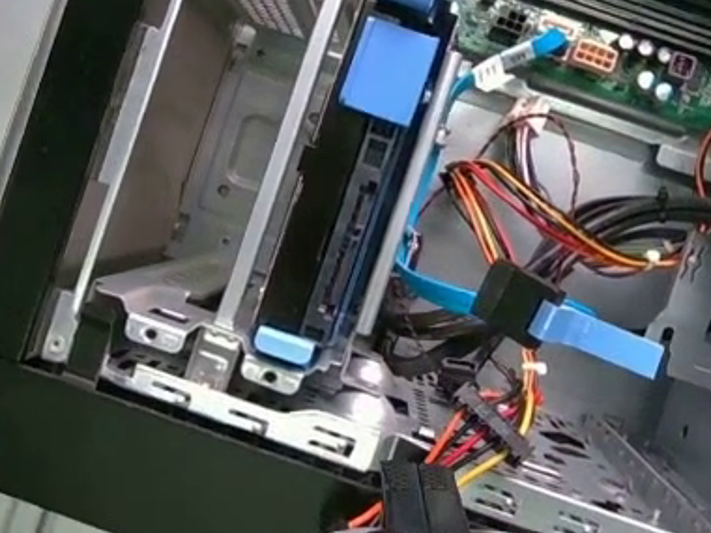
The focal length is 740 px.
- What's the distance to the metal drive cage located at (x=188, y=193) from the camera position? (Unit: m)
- 0.369 m.
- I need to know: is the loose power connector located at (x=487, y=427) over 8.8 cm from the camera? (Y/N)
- Y.
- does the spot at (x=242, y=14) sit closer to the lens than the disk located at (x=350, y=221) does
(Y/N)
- N.
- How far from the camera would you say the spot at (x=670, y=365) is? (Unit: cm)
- 31.0 cm.
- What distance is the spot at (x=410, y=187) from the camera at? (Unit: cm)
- 22.0 cm.
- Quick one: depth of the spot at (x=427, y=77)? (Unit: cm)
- 20.9 cm.
